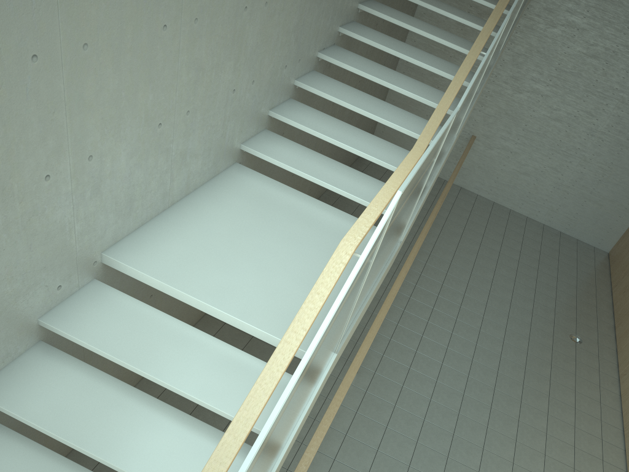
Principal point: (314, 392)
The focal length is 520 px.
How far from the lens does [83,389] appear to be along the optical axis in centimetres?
285

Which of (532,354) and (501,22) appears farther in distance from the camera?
(501,22)

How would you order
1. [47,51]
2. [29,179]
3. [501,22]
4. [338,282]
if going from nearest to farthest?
[47,51] < [29,179] < [338,282] < [501,22]

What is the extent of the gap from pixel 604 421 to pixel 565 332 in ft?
5.21

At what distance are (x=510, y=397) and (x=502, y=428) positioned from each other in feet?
1.76

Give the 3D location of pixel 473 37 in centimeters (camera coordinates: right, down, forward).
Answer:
(246, -547, 804)

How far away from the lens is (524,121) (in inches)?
335

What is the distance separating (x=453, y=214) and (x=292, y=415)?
24.2 feet

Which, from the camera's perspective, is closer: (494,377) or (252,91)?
(252,91)

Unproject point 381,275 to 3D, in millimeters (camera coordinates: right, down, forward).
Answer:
(474, -834, 3714)

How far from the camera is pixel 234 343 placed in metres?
5.24

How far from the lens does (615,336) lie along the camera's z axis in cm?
737

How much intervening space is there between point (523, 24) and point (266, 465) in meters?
8.59

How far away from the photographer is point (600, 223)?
29.6ft

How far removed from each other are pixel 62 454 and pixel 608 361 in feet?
21.5

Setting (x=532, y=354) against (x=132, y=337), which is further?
(x=532, y=354)

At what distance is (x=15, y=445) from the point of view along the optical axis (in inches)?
106

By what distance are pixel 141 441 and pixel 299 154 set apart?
300cm

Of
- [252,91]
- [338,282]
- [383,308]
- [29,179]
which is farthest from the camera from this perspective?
[383,308]

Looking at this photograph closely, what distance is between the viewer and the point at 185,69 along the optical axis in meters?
3.11

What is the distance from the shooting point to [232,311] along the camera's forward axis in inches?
123

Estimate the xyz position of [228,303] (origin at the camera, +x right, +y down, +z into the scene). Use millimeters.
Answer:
(-524, -536, 3168)

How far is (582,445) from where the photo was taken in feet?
18.4
